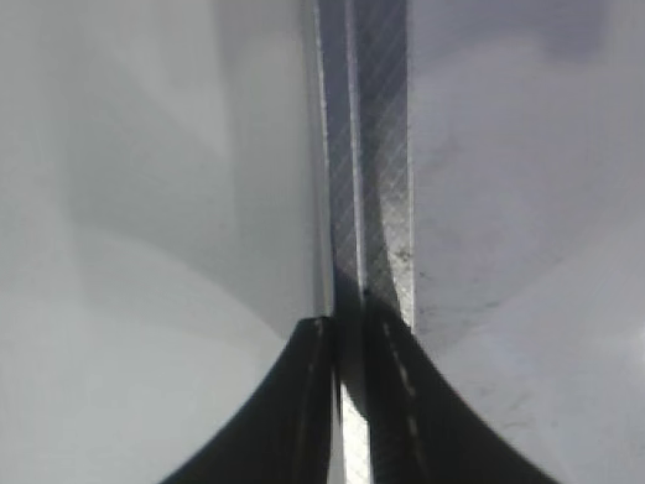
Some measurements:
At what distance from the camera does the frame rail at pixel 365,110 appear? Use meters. around 0.104 m
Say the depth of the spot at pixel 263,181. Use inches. around 4.3 in
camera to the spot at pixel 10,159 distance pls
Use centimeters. around 10.3 cm
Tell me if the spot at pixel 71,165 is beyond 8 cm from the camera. yes
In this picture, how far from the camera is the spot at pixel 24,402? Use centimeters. around 12.0 cm
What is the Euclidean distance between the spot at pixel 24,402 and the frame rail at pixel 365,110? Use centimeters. around 8.4 cm
